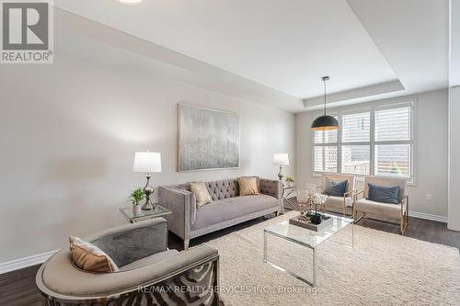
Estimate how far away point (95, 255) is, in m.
1.193
